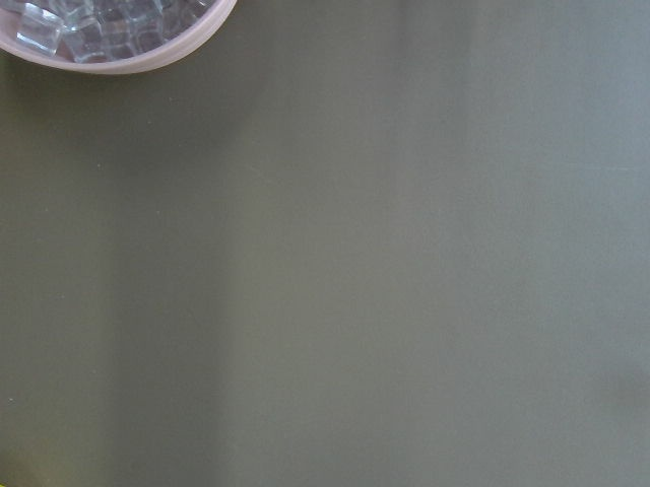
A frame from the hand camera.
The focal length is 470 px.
<question>From this vantage point, how far off is the spot at (465, 323)? I need it in cm. Leave out the unit.</question>
<answer>37.6</answer>
<question>What is the distance between the spot at (439, 290) and the spot at (110, 432), measured point to point? I need it in cm. Leave out the unit.</question>
<answer>28.7</answer>
<question>How far would I have to move to get from the spot at (301, 97) to the spot at (11, 380) in a straight line? I need it in cm. Leave out the unit.</question>
<answer>32.0</answer>
<question>How far from the camera would you say the spot at (110, 432) is? I need it in cm. Leave out the unit.</question>
<answer>37.7</answer>
